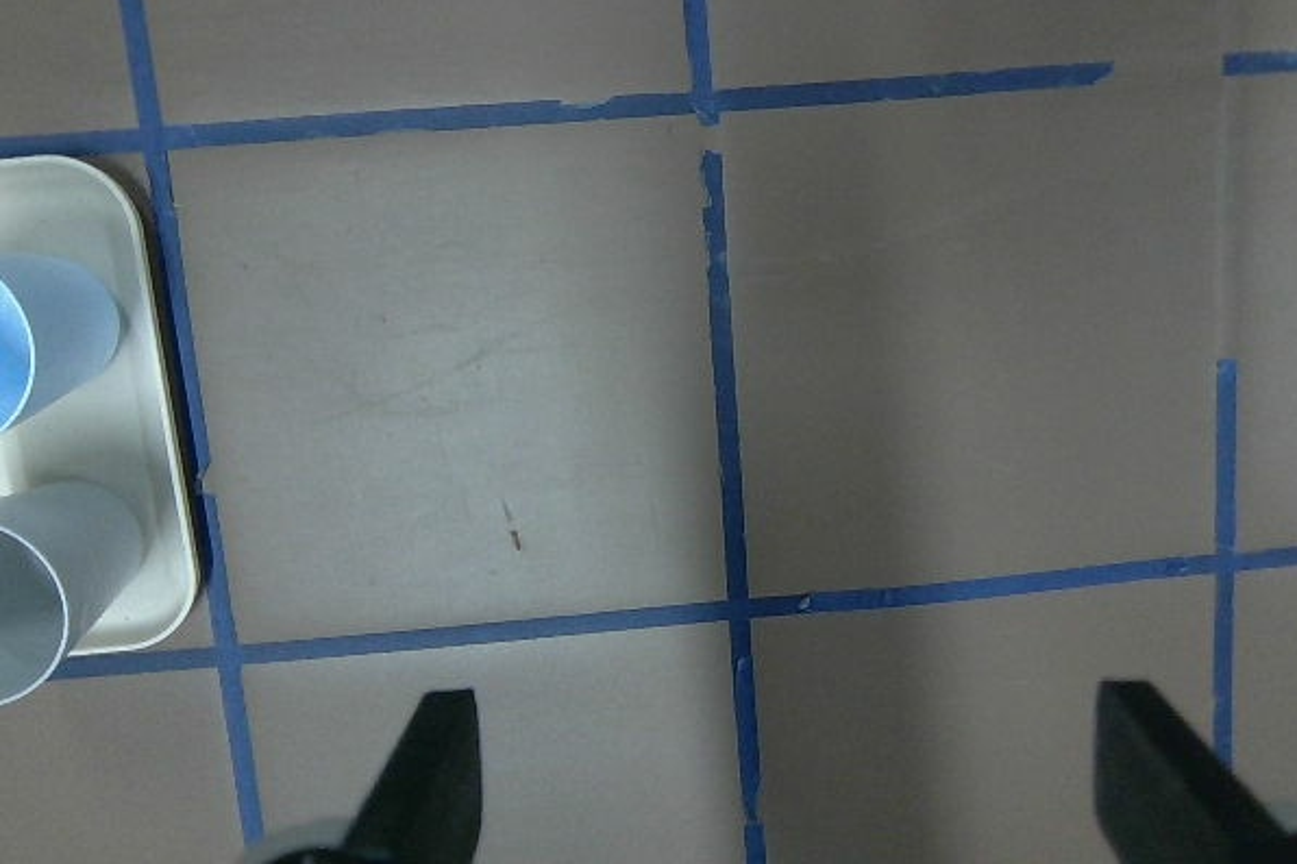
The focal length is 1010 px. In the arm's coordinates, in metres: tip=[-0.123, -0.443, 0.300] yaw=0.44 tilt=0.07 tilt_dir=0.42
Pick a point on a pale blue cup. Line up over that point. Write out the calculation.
Pale blue cup: at (59, 318)
Where the gripper would land: (688, 394)
Offset right in the image ≈ -0.244 m
Offset up in the image ≈ 0.047 m
Image right, in the arm's axes = (cos(yaw), sin(yaw)) = (cos(0.44), sin(0.44)) = (0.905, 0.426)
Image up, in the arm's axes = (-sin(yaw), cos(yaw)) = (-0.426, 0.905)
Move = offset right × image right + offset up × image up = -0.244 × (0.905, 0.426) + 0.047 × (-0.426, 0.905) = (-0.241, -0.061) m
Goal = tip + move = (-0.123, -0.443) + (-0.241, -0.061) = (-0.364, -0.504) m
Length of the move = √((-0.241)² + (-0.061)²) = 0.249 m
Already lined up (within 0.02 m)? 0.249 ≥ 0.02, so no
